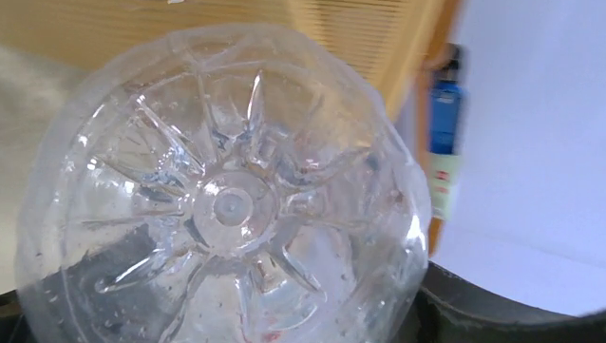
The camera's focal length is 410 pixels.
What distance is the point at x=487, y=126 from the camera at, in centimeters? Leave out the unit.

60.6

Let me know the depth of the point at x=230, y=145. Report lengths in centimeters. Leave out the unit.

8.7

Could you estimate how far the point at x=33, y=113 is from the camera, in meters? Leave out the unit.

0.344

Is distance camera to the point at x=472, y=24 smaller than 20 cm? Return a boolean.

False

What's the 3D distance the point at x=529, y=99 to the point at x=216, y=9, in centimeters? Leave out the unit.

49.2

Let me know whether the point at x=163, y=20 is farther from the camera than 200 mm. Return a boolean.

False

